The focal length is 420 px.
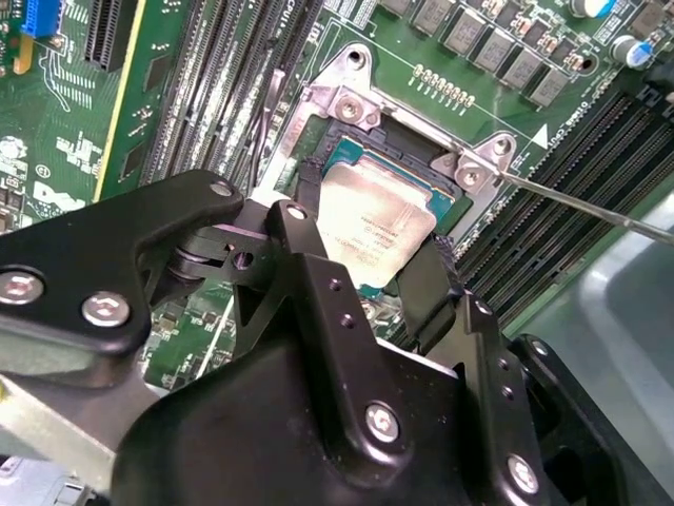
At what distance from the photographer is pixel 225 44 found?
124mm

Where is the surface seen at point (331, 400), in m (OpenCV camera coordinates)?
(-0.001, 0.023, 0.063)

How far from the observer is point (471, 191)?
0.144 meters

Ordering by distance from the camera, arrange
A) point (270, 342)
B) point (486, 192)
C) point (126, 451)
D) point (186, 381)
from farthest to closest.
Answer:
point (186, 381) > point (486, 192) > point (270, 342) > point (126, 451)

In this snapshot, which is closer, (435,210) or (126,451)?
(126,451)

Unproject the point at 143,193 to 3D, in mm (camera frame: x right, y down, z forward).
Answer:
(-41, -12, 89)

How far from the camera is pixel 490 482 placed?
0.064m

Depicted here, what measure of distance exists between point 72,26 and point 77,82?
0.017m

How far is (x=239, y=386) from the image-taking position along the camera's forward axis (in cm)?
6.3

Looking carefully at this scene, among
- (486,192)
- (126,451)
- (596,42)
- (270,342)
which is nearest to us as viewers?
(126,451)

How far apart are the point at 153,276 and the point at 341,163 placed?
0.071 meters

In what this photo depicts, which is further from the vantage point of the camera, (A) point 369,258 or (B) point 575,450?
(A) point 369,258

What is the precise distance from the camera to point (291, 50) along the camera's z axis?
12.4 cm

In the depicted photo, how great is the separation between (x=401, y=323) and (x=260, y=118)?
0.104 m

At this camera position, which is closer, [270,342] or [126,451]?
[126,451]

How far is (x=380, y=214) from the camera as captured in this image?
14.4 centimetres

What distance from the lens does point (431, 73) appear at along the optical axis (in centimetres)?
12.7

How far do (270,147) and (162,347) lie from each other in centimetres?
12.0

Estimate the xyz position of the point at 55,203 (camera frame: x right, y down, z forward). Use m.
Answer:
(-0.108, -0.018, 0.160)

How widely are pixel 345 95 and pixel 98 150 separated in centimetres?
9.0

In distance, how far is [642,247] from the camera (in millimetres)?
153

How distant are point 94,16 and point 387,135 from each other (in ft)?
0.298

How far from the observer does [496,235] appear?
0.506ft
